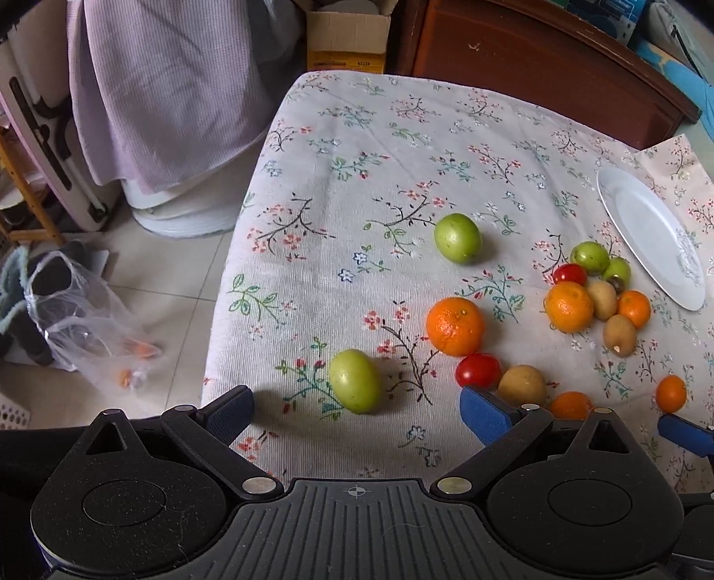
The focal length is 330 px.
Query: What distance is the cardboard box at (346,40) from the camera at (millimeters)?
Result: 383 mm.
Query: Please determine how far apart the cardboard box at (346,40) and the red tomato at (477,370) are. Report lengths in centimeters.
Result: 50 cm.
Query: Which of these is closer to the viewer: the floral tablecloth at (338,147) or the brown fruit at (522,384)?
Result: The brown fruit.
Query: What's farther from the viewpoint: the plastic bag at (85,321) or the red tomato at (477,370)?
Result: The plastic bag.
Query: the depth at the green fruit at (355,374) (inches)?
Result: 6 in.
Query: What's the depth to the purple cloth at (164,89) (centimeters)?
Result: 34 cm.
